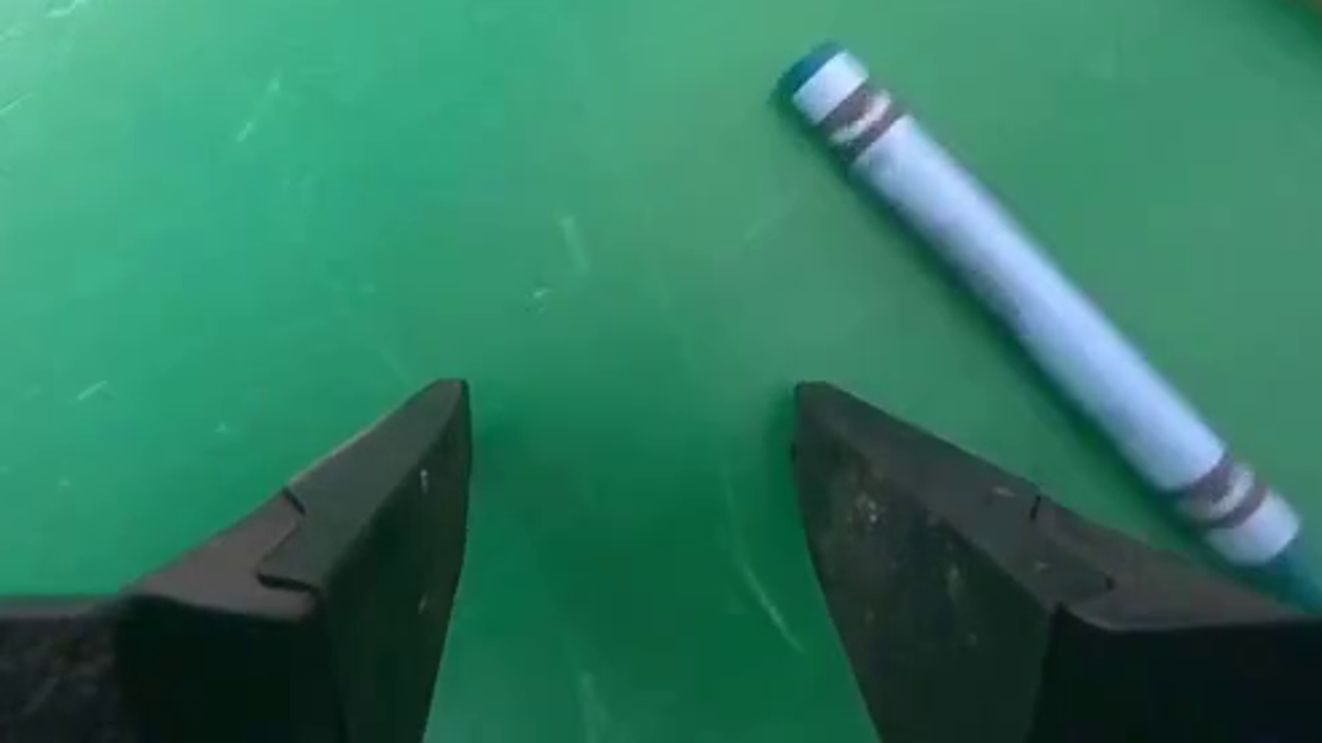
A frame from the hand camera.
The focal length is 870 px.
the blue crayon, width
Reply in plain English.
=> Roughly 1.0 cm.
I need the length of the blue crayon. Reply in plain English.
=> 9.2 cm end to end.
